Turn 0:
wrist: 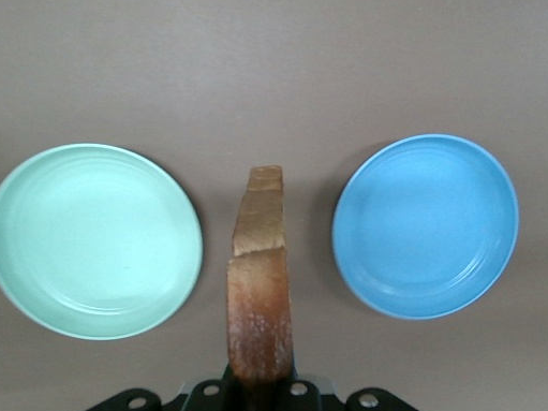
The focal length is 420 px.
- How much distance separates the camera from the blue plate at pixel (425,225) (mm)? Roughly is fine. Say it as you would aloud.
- four hundred forty-two millimetres
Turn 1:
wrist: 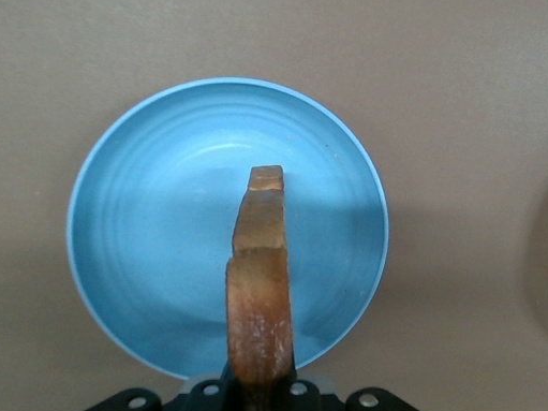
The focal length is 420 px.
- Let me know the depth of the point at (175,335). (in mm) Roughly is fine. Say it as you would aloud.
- two hundred eighty-six millimetres
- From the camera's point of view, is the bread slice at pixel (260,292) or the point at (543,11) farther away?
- the point at (543,11)
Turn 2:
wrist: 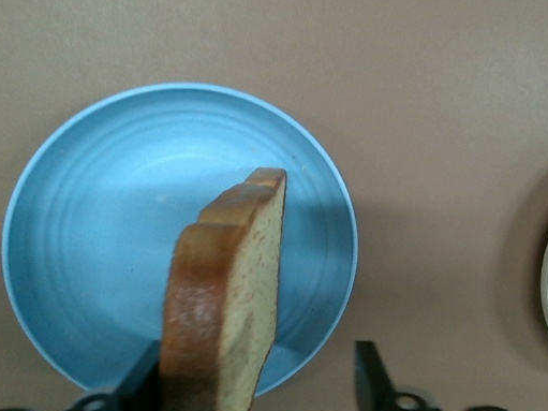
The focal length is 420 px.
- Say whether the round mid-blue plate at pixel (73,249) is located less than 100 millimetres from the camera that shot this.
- no
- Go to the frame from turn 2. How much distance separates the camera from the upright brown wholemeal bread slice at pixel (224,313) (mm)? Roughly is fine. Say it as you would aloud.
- one hundred thirteen millimetres
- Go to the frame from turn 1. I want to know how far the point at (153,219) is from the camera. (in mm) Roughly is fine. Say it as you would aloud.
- two hundred seventy-five millimetres
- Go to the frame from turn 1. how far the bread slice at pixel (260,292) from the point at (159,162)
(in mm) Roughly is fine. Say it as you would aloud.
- one hundred seventy-three millimetres
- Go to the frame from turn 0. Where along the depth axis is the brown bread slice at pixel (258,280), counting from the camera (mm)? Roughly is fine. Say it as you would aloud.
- one hundred twenty-one millimetres
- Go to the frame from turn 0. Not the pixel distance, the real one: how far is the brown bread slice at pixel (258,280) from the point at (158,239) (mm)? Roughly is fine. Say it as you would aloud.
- three hundred twenty-seven millimetres
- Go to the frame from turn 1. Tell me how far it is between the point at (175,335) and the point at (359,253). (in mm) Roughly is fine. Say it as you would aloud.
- one hundred thirty-eight millimetres
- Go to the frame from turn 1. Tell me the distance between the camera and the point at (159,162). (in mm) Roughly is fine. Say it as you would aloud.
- two hundred sixty-eight millimetres
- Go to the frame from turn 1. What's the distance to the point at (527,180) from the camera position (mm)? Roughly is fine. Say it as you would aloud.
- three hundred millimetres
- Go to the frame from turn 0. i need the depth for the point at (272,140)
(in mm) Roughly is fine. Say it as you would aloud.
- four hundred twenty millimetres
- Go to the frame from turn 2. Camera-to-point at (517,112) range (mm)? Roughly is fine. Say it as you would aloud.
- two hundred eighty-one millimetres
